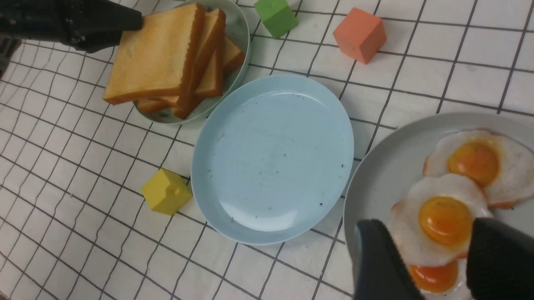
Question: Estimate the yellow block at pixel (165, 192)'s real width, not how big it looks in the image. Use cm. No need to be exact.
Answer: 5 cm

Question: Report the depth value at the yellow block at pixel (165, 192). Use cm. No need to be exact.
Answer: 44 cm

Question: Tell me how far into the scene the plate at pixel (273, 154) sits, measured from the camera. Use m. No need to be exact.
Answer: 0.43 m

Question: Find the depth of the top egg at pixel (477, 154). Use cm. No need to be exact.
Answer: 32 cm

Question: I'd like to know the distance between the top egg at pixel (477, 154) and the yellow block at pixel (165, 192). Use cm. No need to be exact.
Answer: 32 cm

